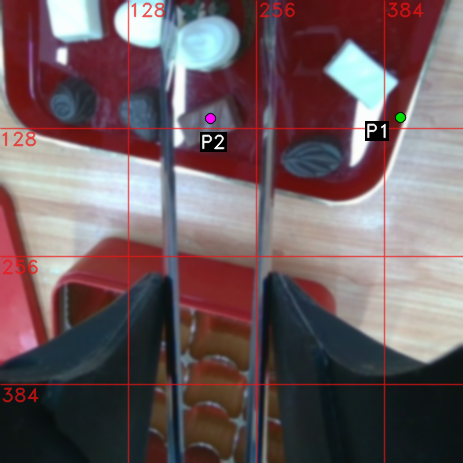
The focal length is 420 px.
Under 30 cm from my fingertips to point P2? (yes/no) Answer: Yes.
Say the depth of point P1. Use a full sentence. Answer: The depth at point P1 is 22.6 cm.
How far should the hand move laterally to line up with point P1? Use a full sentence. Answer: The horizontal offset in the image from the tool tip to point P1 is 10.0 cm right.
